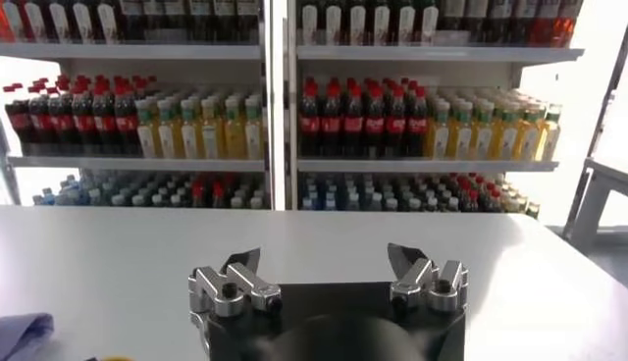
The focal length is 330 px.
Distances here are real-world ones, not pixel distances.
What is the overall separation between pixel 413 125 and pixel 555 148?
48.4cm

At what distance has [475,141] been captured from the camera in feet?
3.512

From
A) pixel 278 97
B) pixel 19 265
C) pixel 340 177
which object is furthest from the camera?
pixel 340 177

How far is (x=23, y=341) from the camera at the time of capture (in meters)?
0.304

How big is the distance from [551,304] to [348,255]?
241 mm

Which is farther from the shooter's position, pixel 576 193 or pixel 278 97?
pixel 576 193

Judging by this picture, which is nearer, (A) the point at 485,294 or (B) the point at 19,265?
(A) the point at 485,294

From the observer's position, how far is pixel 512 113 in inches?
40.96

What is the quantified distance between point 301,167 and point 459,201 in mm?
575

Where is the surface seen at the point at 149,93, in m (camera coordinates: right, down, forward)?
(-0.615, -0.331, 1.182)

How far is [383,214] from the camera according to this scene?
56.6 cm

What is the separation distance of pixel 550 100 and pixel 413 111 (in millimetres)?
553

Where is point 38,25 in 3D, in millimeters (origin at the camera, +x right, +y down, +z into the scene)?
(-867, -495, 1004)

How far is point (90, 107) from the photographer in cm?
106.9

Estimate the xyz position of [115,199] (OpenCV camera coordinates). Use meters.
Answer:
(-0.731, 0.055, 1.164)

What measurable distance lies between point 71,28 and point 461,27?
4.006 ft

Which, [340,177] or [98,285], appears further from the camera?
[340,177]

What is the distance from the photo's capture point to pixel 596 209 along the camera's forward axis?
36.97 inches

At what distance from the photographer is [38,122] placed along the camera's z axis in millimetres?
1075

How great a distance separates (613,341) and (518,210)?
92.9cm

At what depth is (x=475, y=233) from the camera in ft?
1.671

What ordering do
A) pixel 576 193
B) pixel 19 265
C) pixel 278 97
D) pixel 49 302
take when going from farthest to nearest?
pixel 576 193
pixel 278 97
pixel 19 265
pixel 49 302

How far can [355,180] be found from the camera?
1.313 m
